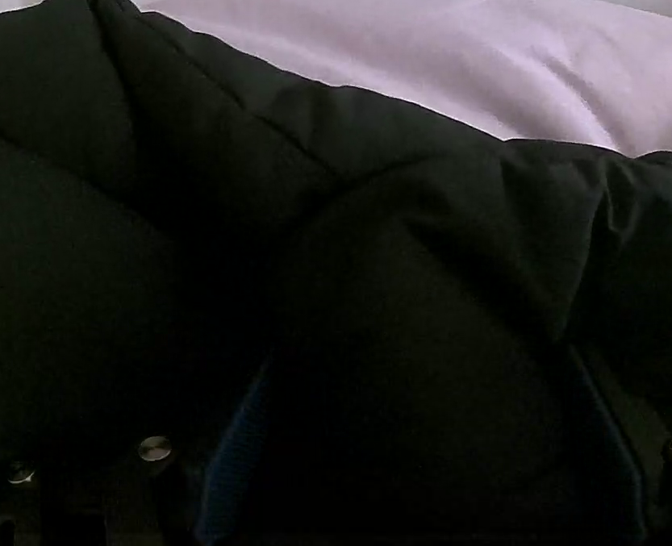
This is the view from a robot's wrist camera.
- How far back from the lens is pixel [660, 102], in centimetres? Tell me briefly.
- The distance from the camera to pixel [660, 102] is 18.0 cm.
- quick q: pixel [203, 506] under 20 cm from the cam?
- yes
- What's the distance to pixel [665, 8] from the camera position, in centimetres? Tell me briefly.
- Seen from the camera, pixel [665, 8] lies at a depth of 28.6 cm.
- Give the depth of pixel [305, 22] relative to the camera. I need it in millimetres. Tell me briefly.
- Pixel [305, 22] sits 188 mm from the camera.
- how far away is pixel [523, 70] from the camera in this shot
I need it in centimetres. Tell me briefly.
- The z-distance from the camera to pixel [523, 70] is 17.6 cm.
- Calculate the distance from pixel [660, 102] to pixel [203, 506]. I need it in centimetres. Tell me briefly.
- Going straight from pixel [660, 102] to pixel [203, 506] covers 23.1 cm.
